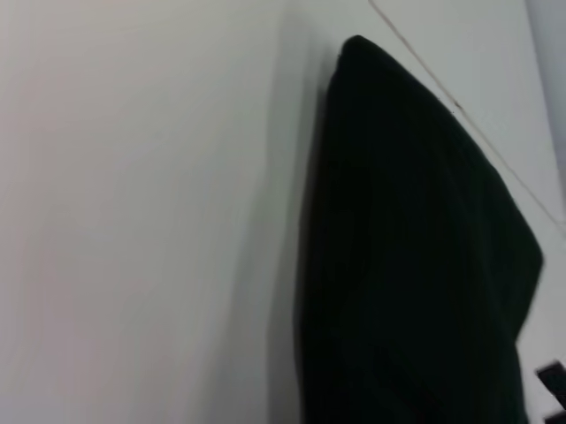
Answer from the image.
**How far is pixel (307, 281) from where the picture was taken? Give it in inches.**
About 9.1 in from the camera.

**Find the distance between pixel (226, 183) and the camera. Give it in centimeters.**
Approximately 20.1 cm.

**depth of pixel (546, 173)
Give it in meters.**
Close to 0.758 m.

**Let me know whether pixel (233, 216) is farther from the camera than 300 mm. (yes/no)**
No

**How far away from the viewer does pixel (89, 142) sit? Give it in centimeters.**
Roughly 15.6 cm from the viewpoint.

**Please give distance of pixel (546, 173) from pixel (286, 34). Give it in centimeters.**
Around 62.0 cm.

